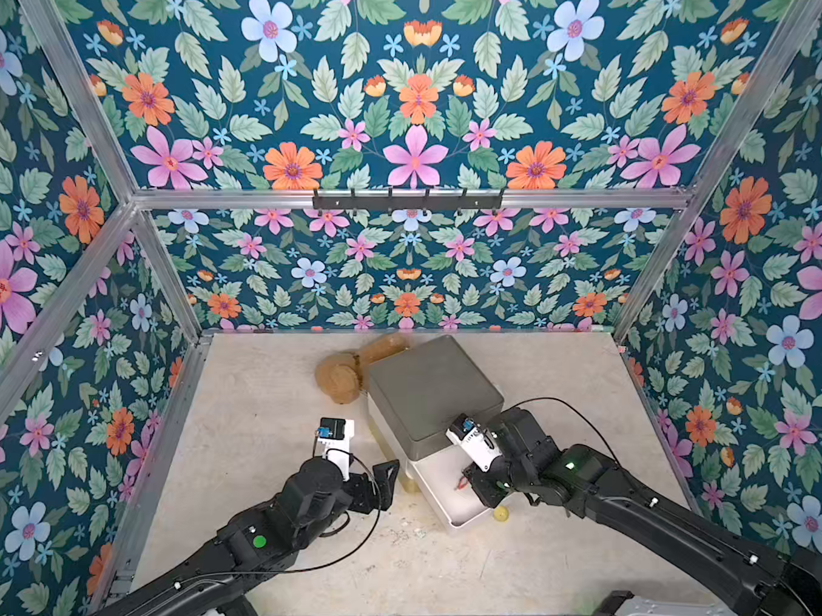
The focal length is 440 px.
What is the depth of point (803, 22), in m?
0.706
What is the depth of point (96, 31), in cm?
73.5
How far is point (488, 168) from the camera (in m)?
0.922
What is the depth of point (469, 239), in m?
1.052
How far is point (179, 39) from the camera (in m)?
0.741
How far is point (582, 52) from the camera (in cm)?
75.7
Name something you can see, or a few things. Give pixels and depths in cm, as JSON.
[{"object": "brown plush teddy bear", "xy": [343, 375], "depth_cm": 99.3}]
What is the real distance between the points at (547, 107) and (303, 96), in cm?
45.1
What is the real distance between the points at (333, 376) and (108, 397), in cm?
46.4
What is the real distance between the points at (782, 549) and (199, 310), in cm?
136.6
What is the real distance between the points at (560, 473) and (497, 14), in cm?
72.2
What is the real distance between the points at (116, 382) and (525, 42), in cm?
100.9
